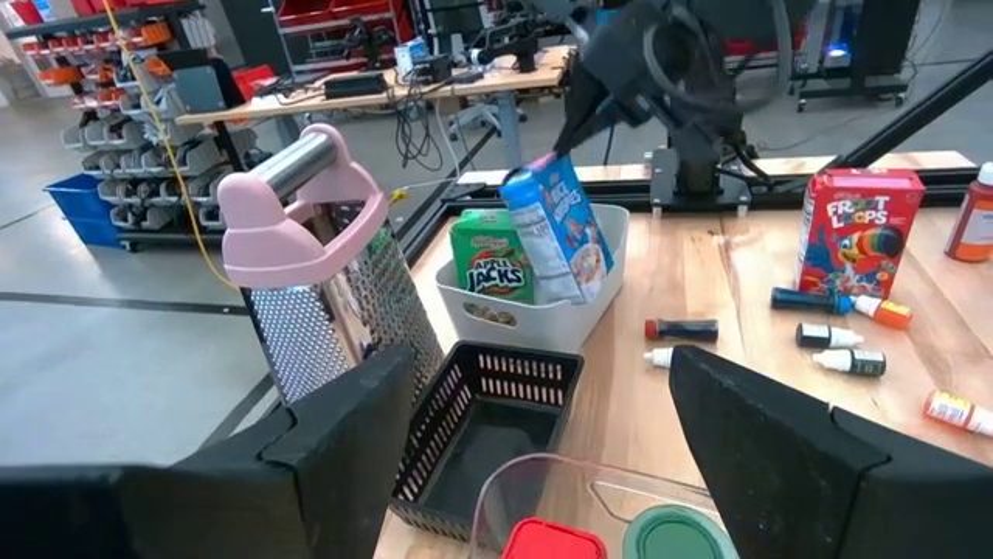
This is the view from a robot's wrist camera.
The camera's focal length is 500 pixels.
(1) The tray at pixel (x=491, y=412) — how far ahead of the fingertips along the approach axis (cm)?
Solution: About 27.2 centimeters
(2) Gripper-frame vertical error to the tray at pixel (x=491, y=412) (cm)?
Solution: 19.5 centimeters down
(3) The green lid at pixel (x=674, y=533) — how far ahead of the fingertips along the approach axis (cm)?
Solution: About 6.9 centimeters
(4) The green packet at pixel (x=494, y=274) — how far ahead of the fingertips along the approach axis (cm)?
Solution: About 35.1 centimeters
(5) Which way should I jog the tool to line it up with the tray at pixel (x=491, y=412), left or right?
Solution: Left
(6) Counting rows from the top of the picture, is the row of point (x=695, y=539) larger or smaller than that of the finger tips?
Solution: Larger
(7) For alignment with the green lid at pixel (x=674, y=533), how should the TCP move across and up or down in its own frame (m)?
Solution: 0.064 meters to the right; 0.118 meters down
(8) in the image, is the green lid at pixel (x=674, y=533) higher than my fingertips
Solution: No
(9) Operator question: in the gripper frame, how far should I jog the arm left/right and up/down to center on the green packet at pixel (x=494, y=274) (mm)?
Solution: 18 millimeters to the left; 97 millimeters down
